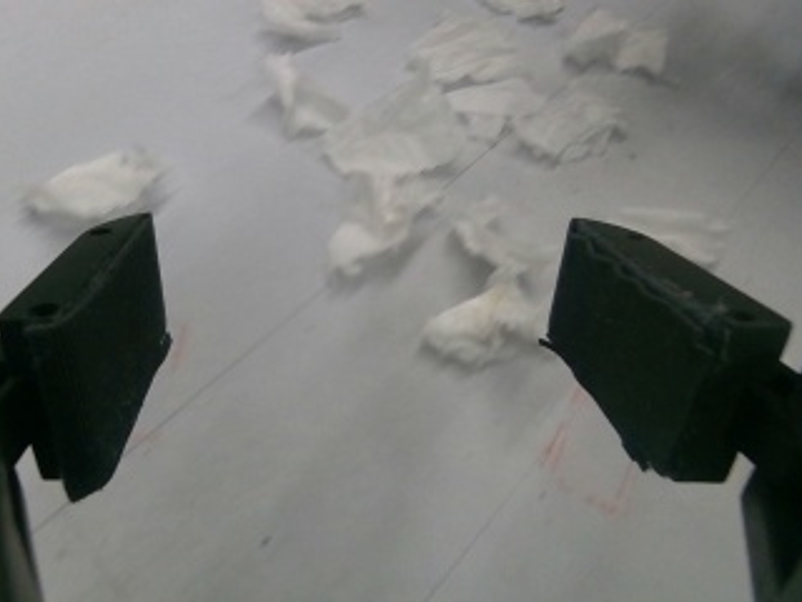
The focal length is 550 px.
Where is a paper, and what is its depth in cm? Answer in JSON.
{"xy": [464, 51], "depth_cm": 26.4}
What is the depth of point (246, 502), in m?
0.164
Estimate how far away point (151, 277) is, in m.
0.103
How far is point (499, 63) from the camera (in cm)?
26.3
